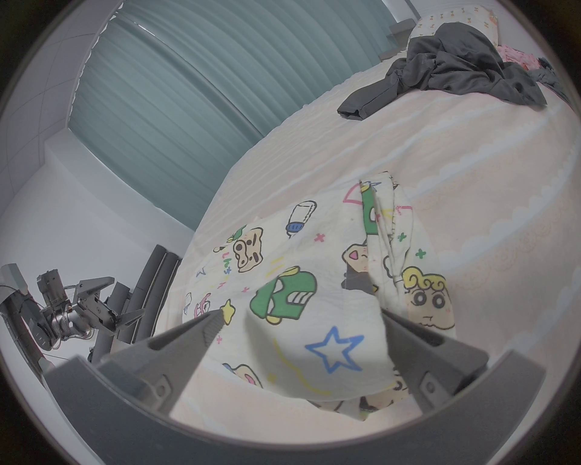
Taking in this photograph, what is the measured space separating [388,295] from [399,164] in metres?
0.15

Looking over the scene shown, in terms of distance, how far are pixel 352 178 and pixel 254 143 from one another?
1.44 m

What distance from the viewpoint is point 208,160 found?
1417 mm

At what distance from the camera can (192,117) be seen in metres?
1.08

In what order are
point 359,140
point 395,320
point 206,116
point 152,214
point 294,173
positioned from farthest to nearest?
point 152,214, point 206,116, point 294,173, point 359,140, point 395,320

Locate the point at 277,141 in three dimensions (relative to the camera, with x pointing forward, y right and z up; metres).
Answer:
(0.655, -0.061, 0.421)

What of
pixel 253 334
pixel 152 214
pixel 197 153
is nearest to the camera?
pixel 253 334

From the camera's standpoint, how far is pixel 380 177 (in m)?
0.15

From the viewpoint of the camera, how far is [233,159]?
143.3 cm

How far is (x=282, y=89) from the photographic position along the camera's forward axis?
998 mm

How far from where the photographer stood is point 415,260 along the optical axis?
90 mm

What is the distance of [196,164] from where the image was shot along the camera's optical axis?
56.44 inches

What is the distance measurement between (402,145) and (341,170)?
9.4 cm

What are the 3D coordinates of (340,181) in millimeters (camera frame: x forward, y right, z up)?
(209, 71, 72)

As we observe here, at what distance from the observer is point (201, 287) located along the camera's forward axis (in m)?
0.17

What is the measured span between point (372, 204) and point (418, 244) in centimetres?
4.6

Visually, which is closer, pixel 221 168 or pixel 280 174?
pixel 280 174

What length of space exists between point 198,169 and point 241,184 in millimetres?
1291

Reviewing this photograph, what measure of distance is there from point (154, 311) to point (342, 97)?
2.29 metres

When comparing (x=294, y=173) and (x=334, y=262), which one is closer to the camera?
(x=334, y=262)

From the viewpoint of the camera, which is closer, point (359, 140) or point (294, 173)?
point (359, 140)

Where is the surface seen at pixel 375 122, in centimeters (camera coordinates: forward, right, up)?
(23.2, 16.0, 20.6)

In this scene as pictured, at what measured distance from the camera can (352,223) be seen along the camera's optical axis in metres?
0.11
